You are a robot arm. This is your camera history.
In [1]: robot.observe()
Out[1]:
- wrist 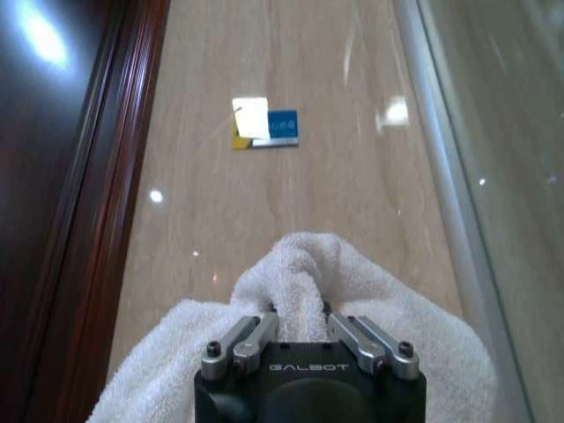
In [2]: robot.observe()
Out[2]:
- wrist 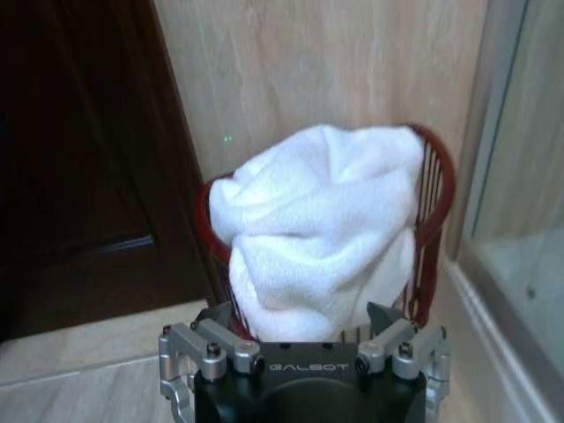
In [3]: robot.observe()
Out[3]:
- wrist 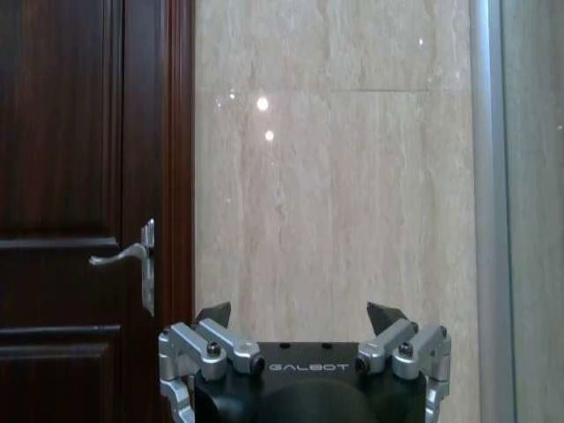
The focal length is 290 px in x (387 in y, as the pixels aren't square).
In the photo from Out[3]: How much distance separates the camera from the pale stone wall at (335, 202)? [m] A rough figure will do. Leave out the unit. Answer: 0.52
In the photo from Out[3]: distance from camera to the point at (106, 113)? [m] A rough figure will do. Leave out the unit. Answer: 0.62
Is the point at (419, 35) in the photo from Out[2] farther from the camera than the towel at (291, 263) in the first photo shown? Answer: yes
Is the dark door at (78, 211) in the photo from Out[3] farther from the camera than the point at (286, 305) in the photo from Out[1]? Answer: yes
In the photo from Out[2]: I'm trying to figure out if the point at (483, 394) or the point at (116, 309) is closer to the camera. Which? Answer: point at (483, 394)
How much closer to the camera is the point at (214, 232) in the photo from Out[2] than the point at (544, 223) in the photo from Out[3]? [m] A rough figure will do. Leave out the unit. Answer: 0.10
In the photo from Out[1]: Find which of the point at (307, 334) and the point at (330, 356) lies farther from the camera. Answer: point at (307, 334)
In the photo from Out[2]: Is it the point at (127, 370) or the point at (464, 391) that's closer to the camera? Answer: point at (464, 391)
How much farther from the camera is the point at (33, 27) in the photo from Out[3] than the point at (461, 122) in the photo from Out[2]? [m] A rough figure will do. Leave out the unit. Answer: 0.10
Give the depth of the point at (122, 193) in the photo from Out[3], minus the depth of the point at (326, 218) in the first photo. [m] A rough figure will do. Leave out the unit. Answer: 0.26
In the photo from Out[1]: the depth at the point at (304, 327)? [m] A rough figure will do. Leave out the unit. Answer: 0.18
